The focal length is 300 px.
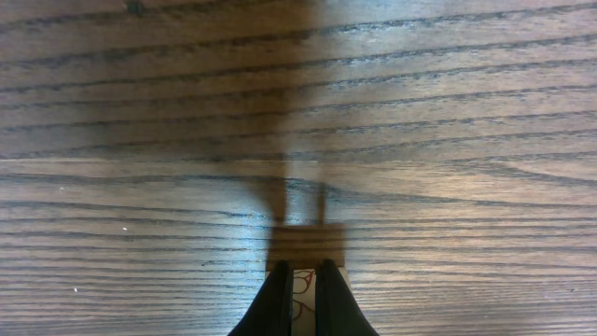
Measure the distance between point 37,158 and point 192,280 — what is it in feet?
0.207

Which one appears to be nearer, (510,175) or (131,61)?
(131,61)

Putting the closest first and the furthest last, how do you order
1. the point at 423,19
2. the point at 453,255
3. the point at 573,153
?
the point at 423,19 → the point at 573,153 → the point at 453,255

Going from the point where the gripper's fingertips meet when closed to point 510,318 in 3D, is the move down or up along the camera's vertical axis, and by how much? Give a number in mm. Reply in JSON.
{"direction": "down", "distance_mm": 37}

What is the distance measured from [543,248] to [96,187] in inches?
6.36

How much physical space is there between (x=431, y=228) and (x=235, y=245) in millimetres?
70

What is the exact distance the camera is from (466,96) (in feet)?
0.275

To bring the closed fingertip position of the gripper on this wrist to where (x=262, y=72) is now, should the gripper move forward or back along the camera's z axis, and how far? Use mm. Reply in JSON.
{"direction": "back", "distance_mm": 18}

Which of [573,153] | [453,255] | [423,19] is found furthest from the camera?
[453,255]

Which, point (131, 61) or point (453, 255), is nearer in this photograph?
point (131, 61)

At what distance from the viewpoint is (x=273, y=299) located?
0.069 m

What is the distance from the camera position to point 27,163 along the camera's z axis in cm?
8.5

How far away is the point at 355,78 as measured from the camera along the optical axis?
0.079m

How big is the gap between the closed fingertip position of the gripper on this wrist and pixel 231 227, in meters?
0.027

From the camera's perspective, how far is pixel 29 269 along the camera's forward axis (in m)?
0.105

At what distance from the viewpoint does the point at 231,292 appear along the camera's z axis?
11.8 cm

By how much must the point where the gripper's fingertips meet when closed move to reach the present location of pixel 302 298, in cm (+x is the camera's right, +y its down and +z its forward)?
(0.2, 1.0, 0.7)

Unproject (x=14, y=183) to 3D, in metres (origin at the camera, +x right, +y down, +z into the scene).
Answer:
(-0.084, 0.004, 0.088)

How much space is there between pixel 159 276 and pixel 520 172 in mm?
131

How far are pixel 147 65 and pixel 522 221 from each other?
0.132 m

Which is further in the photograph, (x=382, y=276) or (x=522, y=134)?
(x=382, y=276)

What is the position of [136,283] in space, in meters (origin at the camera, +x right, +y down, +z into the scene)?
(-0.061, 0.043, 0.112)

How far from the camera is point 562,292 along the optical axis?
134mm

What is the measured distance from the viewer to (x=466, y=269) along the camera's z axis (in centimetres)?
12.1

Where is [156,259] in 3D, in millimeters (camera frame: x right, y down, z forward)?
(-51, 32, 107)

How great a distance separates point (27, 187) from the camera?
8.9 cm
